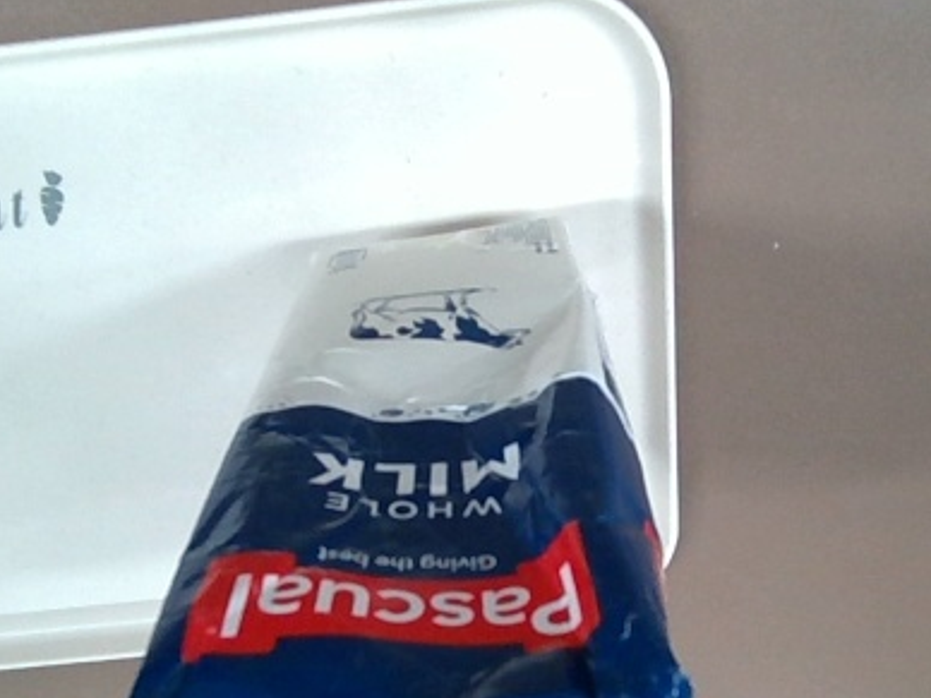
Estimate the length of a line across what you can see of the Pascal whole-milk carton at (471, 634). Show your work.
Real size ~ 6.0 cm
Edge pixels: (154, 634), (668, 634)
Size in the image = 668 - 154 = 514 px
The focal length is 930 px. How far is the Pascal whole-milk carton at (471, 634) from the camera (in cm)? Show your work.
Distance from the camera = focal length * real size / size in the image = 930 * 6.0 / 514 = 10.9 cm
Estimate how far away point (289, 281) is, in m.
0.308
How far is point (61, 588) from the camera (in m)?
0.368
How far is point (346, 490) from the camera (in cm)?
13.6
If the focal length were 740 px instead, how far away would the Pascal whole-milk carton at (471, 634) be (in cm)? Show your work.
Distance from the camera = focal length * real size / size in the image = 740 * 6.0 / 514 = 8.6 cm
